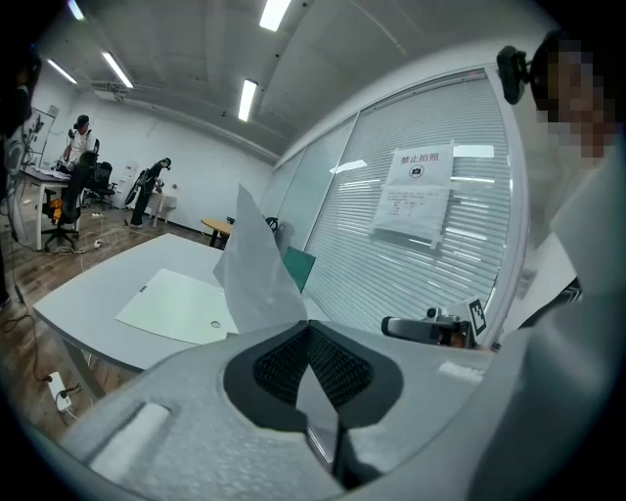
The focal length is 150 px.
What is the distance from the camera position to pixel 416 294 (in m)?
0.464

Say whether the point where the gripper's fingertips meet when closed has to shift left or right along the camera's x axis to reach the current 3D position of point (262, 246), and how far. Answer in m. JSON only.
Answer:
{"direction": "left", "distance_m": 0.050}

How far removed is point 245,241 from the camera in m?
0.125

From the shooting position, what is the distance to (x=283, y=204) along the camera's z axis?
6.714ft

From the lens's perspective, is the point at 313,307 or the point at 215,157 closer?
the point at 313,307

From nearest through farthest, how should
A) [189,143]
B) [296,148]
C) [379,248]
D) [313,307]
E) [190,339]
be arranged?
[190,339]
[379,248]
[313,307]
[296,148]
[189,143]

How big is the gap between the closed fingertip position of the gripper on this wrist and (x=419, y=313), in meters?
0.526

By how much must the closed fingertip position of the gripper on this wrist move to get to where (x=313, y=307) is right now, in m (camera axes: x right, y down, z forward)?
(0.007, 0.257, 0.658)

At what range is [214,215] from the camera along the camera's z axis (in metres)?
3.703

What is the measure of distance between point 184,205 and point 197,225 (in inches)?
25.67

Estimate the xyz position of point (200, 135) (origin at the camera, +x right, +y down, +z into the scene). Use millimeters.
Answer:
(-3080, -3206, 2916)

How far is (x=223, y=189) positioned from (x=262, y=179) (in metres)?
1.176

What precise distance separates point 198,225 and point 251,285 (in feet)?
15.352

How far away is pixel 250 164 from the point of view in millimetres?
3832

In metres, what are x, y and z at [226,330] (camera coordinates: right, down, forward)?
(-0.244, 0.232, 0.365)

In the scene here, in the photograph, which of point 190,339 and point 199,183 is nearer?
point 190,339

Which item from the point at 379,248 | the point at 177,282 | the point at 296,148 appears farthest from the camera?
the point at 296,148

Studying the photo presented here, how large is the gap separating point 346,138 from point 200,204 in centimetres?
409.2

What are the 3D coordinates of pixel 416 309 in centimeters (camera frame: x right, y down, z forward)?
(38.0, 21.4, 44.7)

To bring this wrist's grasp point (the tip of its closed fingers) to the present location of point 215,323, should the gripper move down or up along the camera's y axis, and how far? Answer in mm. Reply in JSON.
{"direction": "down", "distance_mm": 165}

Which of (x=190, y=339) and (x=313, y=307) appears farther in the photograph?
(x=313, y=307)

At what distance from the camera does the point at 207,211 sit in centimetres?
358.4

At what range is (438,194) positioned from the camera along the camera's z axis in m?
0.459

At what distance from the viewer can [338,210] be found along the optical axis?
95.9cm

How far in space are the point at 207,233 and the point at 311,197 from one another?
12.419ft

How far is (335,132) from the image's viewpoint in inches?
54.58

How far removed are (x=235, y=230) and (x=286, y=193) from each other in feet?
7.083
